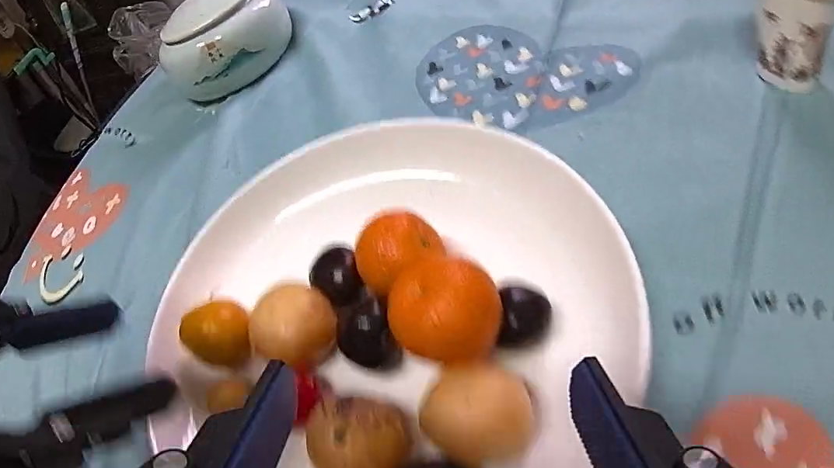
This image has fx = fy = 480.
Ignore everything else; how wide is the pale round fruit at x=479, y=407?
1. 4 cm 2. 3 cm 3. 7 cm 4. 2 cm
1

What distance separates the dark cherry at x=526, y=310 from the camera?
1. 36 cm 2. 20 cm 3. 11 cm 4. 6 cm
2

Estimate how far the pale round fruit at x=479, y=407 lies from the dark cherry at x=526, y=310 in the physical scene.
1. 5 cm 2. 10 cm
1

